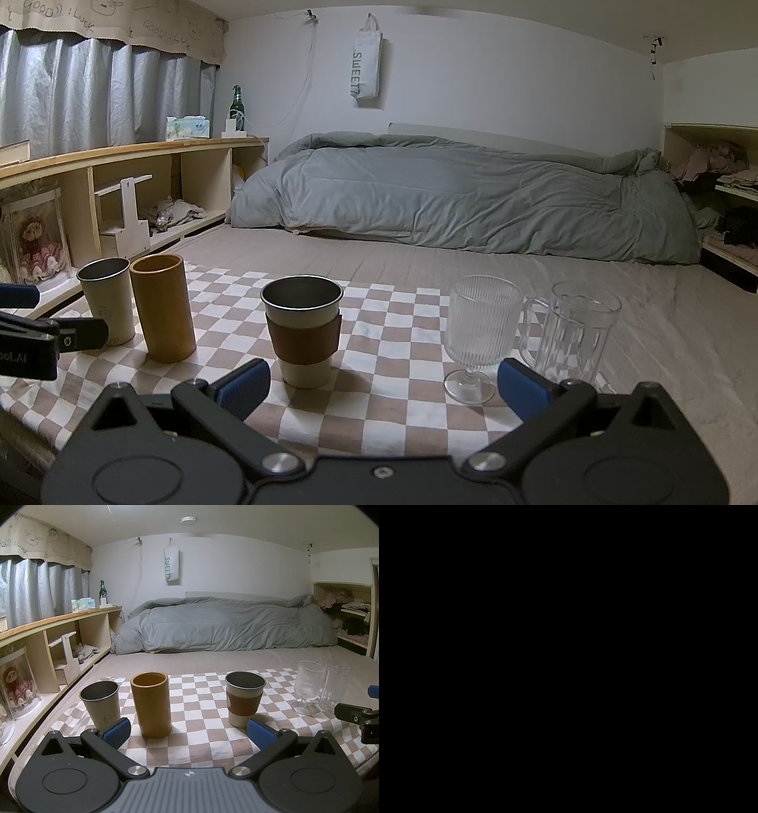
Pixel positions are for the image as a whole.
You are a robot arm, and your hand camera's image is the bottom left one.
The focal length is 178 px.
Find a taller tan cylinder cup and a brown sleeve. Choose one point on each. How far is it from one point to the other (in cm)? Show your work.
Taller tan cylinder cup: at (152, 703), depth ≈ 31.0 cm
Brown sleeve: at (244, 700), depth ≈ 32.9 cm
Offset in the image plane ≈ 17.3 cm
Depth offset = 32.9 − 31.0 = 1.9 cm
Distance = √(offset in the image plane² + depth offset²) = √(17.3² + 1.9²) = 17.4 cm
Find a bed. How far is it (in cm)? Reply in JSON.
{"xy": [237, 656], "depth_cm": 106.2}
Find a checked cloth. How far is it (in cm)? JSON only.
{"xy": [201, 718], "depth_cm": 40.2}
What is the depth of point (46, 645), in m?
0.478
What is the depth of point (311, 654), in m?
1.049
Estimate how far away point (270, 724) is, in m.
0.362
